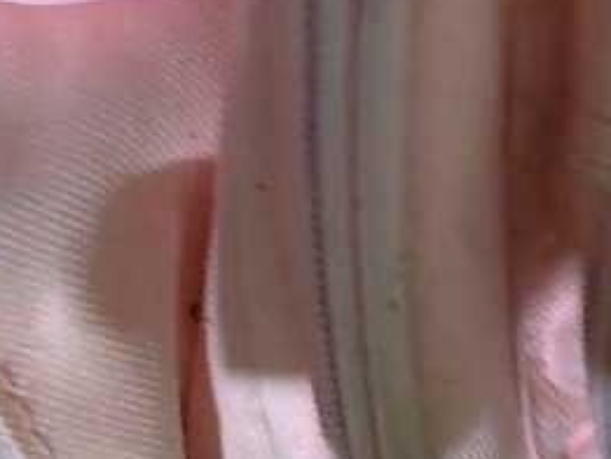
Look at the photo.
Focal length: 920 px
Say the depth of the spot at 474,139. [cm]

9.7 centimeters

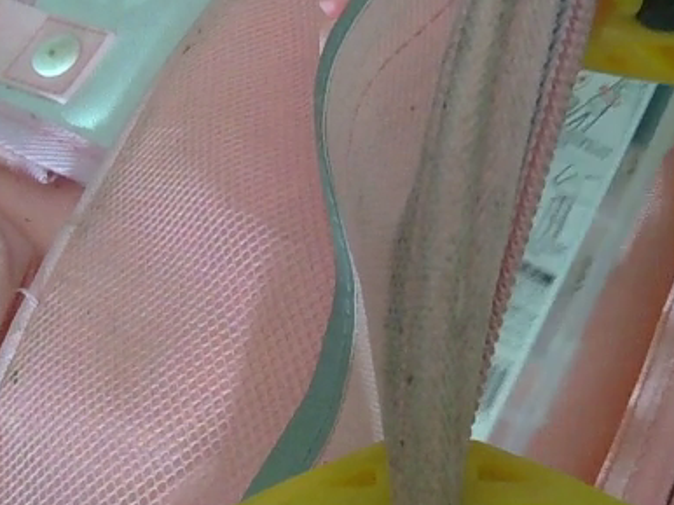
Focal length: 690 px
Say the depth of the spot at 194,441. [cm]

15.1 centimeters

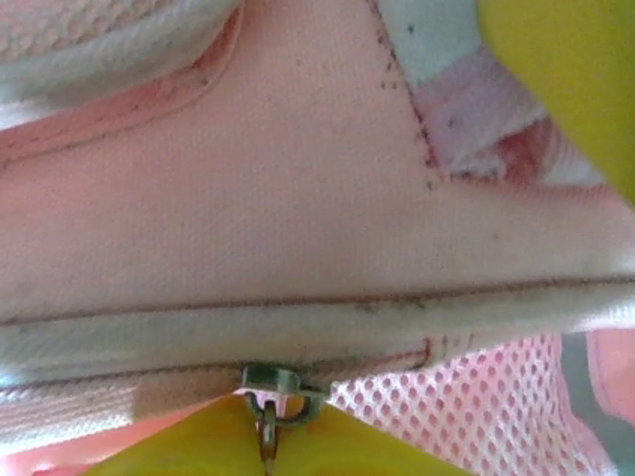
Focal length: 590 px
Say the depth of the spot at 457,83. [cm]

7.6 centimeters

